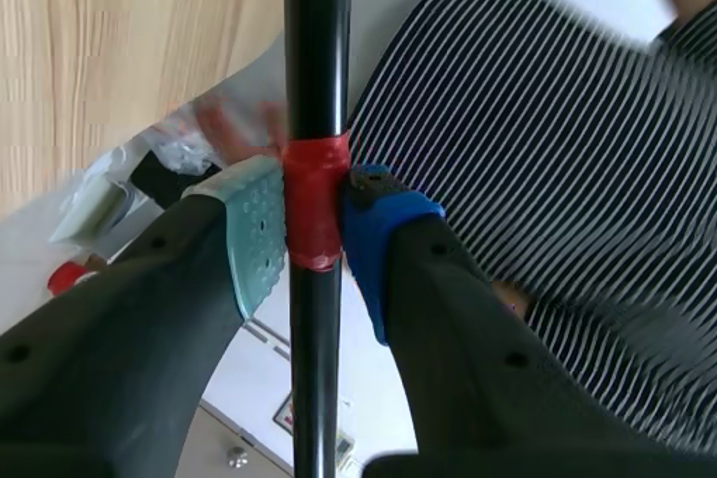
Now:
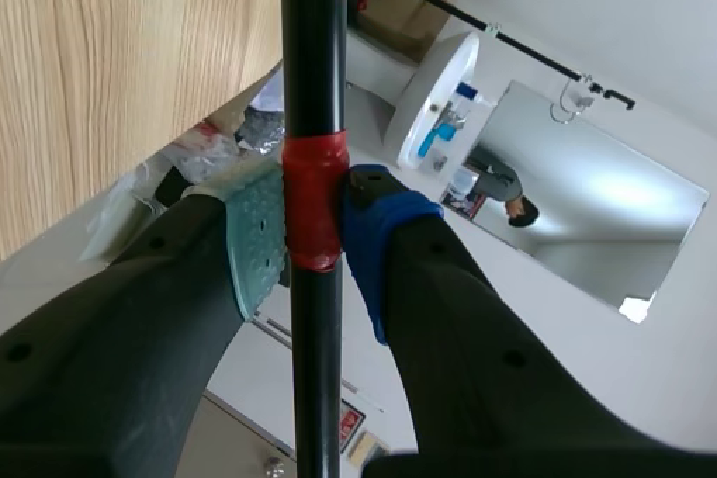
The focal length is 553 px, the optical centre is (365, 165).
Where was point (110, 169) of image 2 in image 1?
[93, 144]
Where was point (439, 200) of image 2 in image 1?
hidden
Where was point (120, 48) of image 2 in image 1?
[110, 26]
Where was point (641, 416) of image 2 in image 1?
hidden
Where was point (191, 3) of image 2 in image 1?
out of view
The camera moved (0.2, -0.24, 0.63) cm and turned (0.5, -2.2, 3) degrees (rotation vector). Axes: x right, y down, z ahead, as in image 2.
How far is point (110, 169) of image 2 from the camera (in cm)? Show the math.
Same point in image 1: (93, 144)
Lens distortion: small
Without the rotation = (93, 144) rotated by (-0.5, 2.2, -3) degrees = (118, 163)
Shift in x = 118 - 110 = 8 px, too small to triangulate
Depth ~ 33.5 cm
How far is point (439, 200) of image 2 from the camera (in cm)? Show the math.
Same point in image 1: hidden, so can't triangulate
Depth ~ 228.5 cm
